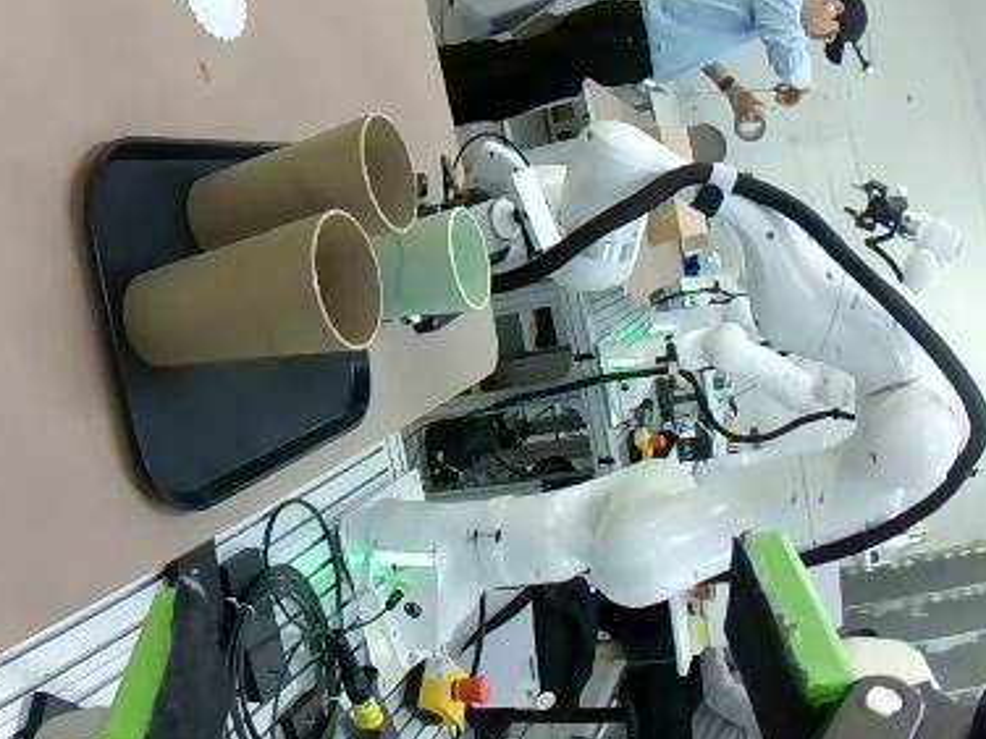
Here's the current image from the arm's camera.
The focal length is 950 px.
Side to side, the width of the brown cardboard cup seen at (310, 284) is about seven centimetres.
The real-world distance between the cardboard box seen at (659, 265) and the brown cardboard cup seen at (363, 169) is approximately two hundred forty centimetres.
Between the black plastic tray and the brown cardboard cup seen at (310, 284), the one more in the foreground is the brown cardboard cup.
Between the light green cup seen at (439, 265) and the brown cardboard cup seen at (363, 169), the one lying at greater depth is the light green cup.
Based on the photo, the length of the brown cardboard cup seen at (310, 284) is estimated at seventeen centimetres.
